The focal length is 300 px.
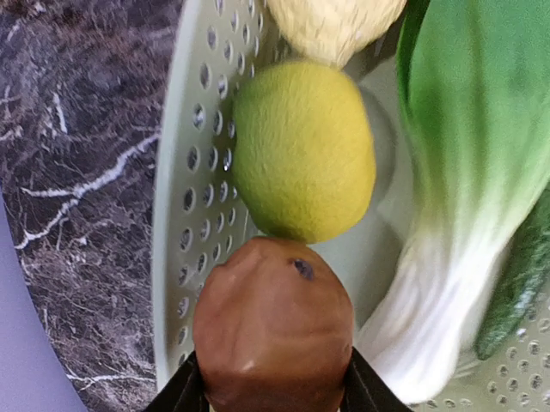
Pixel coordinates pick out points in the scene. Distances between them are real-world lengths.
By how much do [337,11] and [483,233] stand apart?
0.104 meters

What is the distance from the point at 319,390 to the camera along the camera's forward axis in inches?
2.76

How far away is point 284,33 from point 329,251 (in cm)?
11.6

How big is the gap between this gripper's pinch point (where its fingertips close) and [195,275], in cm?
5.0

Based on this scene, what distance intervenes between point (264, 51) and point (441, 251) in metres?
0.129

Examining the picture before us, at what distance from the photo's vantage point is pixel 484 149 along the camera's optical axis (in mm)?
84

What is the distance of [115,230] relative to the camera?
0.197 m

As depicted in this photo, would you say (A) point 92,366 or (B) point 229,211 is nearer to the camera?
(B) point 229,211

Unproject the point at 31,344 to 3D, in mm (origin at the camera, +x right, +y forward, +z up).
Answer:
(-270, 235, -157)

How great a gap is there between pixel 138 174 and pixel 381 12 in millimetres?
170

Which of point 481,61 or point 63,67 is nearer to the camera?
point 481,61

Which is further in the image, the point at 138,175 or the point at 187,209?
the point at 138,175

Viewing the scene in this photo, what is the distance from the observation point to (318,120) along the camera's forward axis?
0.301 ft

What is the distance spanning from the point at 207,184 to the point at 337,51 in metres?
0.076

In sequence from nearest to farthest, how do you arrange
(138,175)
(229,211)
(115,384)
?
(229,211), (138,175), (115,384)

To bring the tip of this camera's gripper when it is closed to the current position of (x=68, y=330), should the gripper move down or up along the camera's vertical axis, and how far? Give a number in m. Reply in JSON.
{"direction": "down", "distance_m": 0.071}

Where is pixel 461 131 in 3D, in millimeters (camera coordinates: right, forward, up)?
(68, 85, 26)

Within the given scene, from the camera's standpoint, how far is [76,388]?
0.255m

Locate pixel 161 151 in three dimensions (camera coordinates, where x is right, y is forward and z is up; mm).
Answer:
(-34, 88, 17)

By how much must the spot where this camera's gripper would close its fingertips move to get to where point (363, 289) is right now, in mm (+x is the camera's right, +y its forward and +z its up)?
(54, 72, 5)

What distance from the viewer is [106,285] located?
20.9 centimetres

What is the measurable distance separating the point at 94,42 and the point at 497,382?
1.267ft

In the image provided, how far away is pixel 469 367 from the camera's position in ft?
0.513

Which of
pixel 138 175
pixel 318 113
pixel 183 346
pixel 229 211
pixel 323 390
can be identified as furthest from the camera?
pixel 138 175

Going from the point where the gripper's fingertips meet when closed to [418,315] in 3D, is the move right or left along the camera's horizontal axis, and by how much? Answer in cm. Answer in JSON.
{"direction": "right", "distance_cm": 6.1}

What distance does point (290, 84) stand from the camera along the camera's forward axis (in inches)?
3.74

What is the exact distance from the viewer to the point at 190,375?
7.4cm
